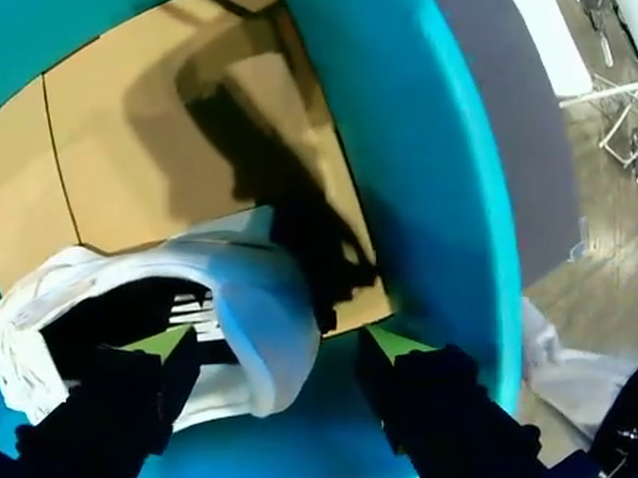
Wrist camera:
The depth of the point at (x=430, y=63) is 0.069 m.
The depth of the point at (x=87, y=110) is 0.172 m.
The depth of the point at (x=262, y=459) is 0.115 m.
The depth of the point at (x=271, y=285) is 0.115 m.
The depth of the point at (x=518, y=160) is 0.223 m.
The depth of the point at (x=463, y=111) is 0.068 m.
